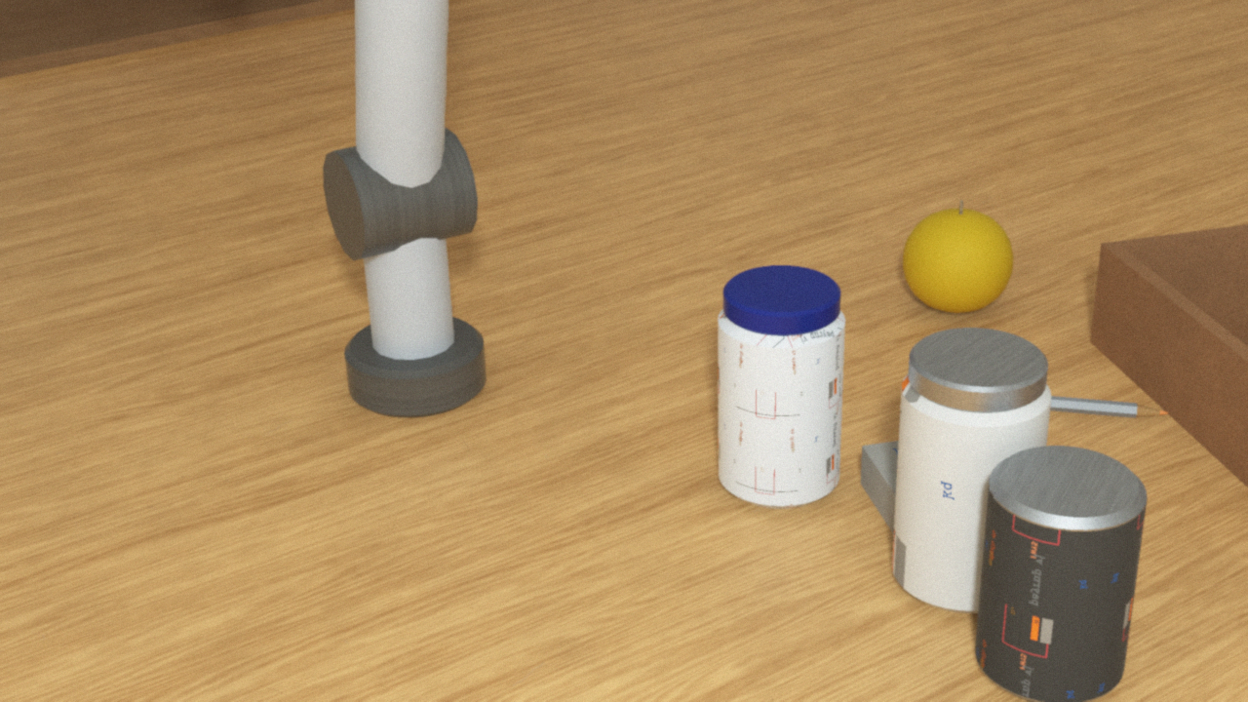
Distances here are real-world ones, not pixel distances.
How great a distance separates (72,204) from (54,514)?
0.516 m

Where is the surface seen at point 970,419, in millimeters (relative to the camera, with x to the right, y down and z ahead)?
(173, 34, 849)

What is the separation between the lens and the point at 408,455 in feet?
3.511

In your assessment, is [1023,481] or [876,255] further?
[876,255]

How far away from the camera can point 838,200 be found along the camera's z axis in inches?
56.09

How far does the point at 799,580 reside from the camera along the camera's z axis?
938 millimetres

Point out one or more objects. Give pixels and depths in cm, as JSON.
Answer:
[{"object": "jar", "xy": [780, 385], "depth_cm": 95.8}]

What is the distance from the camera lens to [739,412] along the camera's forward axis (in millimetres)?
978

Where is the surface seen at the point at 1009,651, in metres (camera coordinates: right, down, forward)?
(0.189, 0.147, 0.831)

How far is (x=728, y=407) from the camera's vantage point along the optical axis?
3.232ft

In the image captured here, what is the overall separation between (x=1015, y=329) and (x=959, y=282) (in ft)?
0.182

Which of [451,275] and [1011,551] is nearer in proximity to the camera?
[1011,551]

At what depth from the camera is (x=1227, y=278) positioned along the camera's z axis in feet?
3.846

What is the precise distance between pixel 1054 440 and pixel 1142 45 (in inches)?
33.56

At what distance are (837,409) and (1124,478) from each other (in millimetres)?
208

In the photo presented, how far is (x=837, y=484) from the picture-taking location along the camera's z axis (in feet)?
3.325

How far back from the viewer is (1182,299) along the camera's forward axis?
1.067 m

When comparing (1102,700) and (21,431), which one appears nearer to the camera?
(1102,700)
